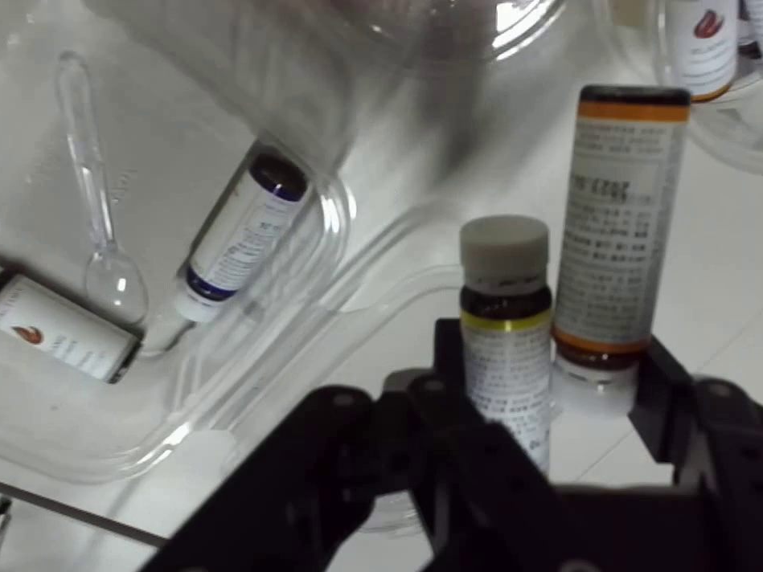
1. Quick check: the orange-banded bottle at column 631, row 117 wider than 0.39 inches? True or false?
True
